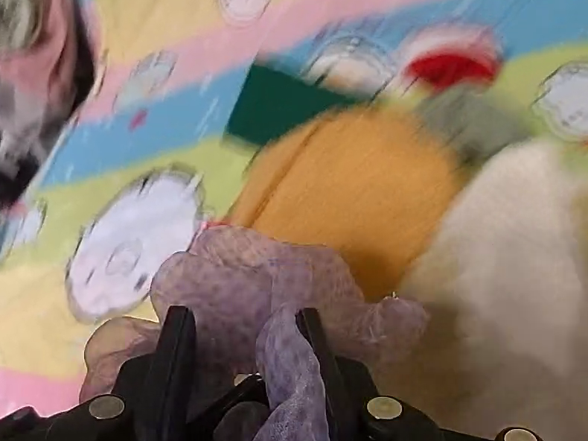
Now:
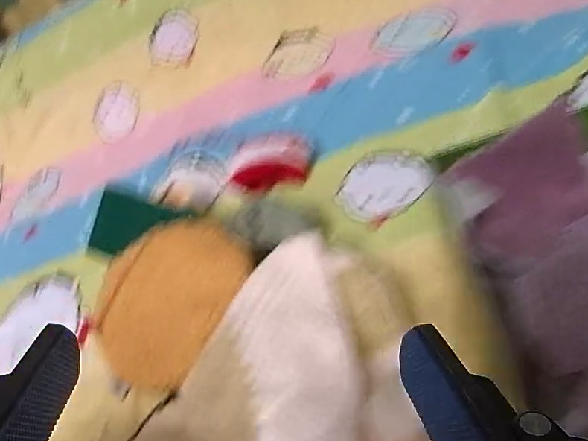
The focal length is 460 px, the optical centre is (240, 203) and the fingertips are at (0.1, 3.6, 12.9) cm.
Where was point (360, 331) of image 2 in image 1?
out of view
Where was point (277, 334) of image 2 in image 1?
[509, 266]
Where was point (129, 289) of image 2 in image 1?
[295, 185]
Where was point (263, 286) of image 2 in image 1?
[488, 201]
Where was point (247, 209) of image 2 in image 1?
[441, 103]
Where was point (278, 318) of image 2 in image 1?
[509, 245]
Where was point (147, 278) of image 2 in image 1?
[322, 174]
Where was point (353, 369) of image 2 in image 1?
out of view
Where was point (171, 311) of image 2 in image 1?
[358, 219]
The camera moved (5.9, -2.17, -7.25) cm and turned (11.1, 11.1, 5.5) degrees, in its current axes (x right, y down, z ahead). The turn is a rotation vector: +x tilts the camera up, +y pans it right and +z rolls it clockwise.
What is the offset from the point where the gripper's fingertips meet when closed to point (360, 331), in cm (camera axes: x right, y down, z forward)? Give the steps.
Match in image 1: out of view, so can't triangulate
Depth ~ 24.0 cm
Right of the camera ~ 6.6 cm
Down from the camera ~ 7.0 cm
From the fingertips = (right, down, depth) - fingertips = (6.6, 7.0, 24.0) - (0.1, 3.6, 12.9) = (6.5, 3.4, 11.1) cm
If I closed now, would that point be between the fingertips? no
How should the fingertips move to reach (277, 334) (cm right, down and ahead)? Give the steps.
Match in image 1: (509, 266)
Lens distortion: too large to triangulate
Depth ~ 24.6 cm
Right of the camera ~ 2.0 cm
Down from the camera ~ 7.2 cm
From the fingertips = (right, down, depth) - fingertips = (2.0, 7.2, 24.6) - (0.1, 3.6, 12.9) = (1.9, 3.6, 11.7) cm
If I closed now, would that point be between the fingertips? no
